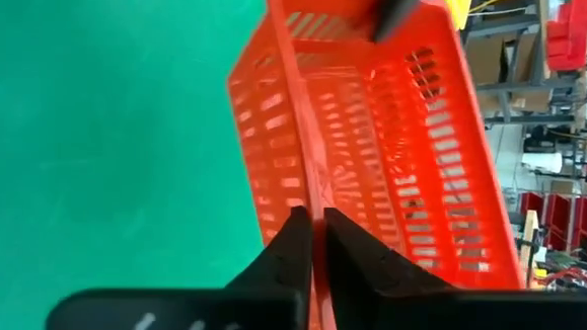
In the comparison between pixel (64, 169) and pixel (220, 43), the closer to the camera is pixel (64, 169).
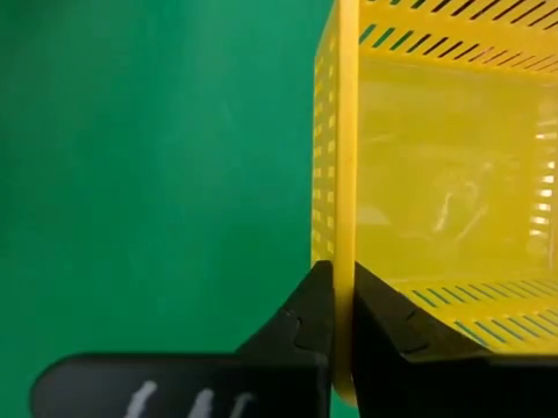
In the comparison between pixel (106, 114) and pixel (512, 309), the closer to the camera is pixel (512, 309).
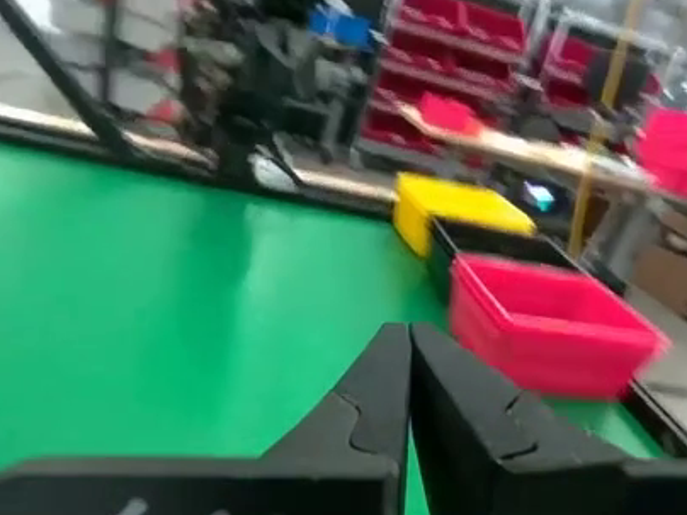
In the comparison between pixel (118, 306) and pixel (619, 288), the closer to the camera is pixel (118, 306).
